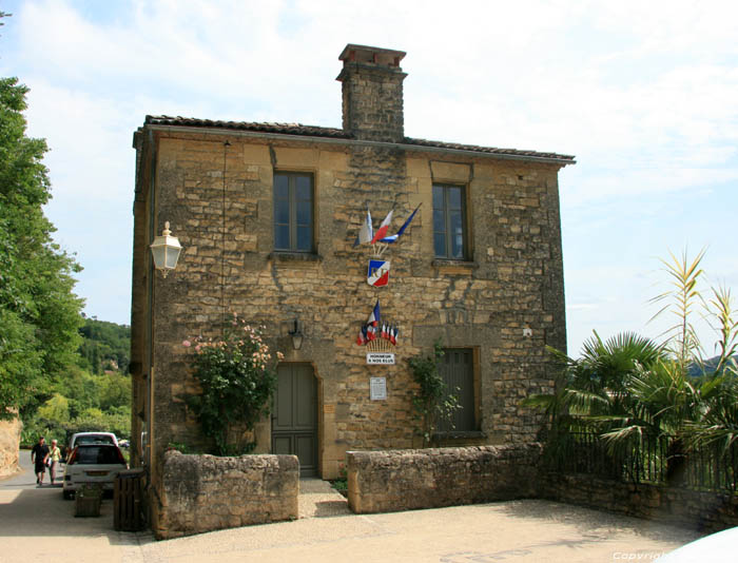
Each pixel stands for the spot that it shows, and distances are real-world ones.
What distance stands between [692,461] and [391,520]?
3.62m

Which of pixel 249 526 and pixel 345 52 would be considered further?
pixel 345 52

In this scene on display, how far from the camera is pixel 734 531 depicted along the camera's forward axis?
104 inches

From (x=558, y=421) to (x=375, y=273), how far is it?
12.0 ft

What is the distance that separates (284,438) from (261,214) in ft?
11.7

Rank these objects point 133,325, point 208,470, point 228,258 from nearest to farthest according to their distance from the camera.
point 208,470
point 228,258
point 133,325

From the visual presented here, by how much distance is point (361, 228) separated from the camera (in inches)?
449

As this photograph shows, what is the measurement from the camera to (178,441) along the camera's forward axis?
1001cm

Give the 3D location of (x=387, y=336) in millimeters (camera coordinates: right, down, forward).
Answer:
(301, 902, 11234)

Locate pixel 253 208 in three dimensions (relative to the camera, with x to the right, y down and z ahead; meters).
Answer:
(-1.83, -1.16, 10.96)

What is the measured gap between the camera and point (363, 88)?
11945 mm

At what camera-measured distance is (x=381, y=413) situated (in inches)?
439

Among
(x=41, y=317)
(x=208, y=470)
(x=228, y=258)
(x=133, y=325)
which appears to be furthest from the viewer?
(x=41, y=317)

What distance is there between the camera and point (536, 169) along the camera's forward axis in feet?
41.8

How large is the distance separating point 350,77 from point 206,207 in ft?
11.4

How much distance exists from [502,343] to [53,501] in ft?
33.5

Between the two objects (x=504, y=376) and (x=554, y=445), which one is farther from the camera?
(x=504, y=376)

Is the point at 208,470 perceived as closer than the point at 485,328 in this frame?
Yes

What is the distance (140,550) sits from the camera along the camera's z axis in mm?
8188

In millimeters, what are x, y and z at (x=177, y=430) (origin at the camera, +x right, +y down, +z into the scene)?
(-2790, 2175, 10055)

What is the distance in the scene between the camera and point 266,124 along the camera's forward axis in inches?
437

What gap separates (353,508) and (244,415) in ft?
7.21

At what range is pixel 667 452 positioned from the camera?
8.13m
